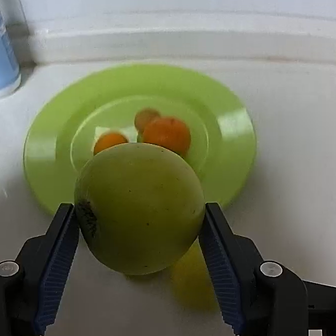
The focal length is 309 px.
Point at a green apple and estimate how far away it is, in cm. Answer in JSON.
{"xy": [140, 216], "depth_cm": 9.2}
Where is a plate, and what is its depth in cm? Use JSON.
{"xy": [54, 133], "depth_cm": 30.6}
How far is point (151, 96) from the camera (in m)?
0.344
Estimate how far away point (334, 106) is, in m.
0.316
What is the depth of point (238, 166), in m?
0.252
